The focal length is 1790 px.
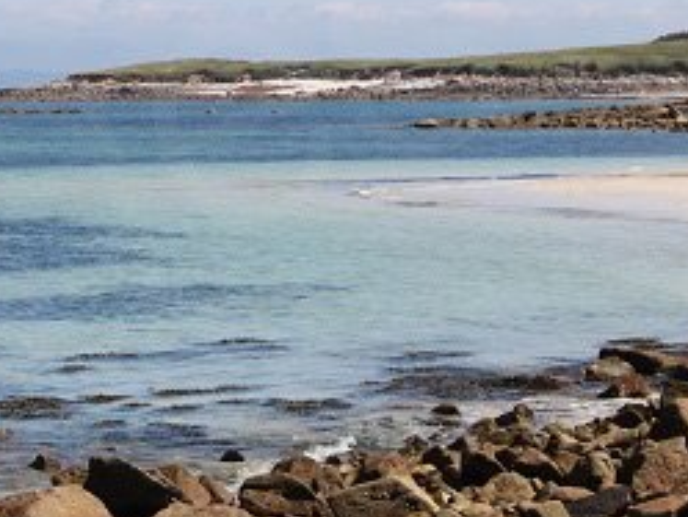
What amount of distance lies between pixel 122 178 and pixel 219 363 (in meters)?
44.4

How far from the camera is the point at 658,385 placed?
21.2 m

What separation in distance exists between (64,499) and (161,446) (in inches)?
192

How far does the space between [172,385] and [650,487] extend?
350 inches

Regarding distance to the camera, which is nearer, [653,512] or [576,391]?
[653,512]

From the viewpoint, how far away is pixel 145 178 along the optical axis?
6682 centimetres

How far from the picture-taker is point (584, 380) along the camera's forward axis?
856 inches

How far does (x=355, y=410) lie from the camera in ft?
65.0

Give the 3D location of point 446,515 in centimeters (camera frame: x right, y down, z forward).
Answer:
(76, 193, 1369)

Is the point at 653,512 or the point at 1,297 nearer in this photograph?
the point at 653,512

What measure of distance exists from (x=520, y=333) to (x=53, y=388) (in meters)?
7.56

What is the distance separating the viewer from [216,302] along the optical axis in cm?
2978

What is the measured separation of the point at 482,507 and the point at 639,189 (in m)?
41.6

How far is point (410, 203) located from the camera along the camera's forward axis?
169 ft

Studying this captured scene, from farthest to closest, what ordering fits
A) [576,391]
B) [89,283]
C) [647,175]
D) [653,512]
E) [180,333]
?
[647,175]
[89,283]
[180,333]
[576,391]
[653,512]

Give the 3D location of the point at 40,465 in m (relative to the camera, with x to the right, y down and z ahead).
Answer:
(-2.85, 1.95, 16.77)

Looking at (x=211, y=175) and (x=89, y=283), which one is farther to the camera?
(x=211, y=175)

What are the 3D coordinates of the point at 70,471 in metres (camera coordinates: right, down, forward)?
(-2.48, 1.93, 16.22)

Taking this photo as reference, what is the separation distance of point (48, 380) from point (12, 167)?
55.6 m

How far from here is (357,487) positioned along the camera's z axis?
14151 millimetres

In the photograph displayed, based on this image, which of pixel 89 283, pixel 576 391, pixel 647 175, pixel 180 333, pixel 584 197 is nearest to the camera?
pixel 576 391

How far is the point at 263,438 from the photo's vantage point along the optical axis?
1824 centimetres

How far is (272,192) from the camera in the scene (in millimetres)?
57704
